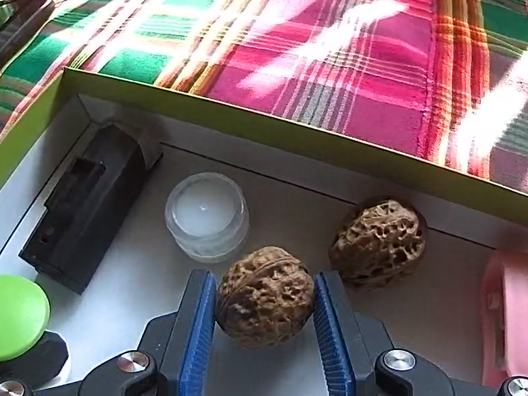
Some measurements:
Operator: Does nudging the walnut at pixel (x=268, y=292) on its right side, as the camera sees it, move it farther or closer, relative to the pink clip?
Robot: Farther.
Operator: If a wiper moved leftward across the whole photo, which would it pass later, the walnut or the pink clip?
Robot: The walnut.
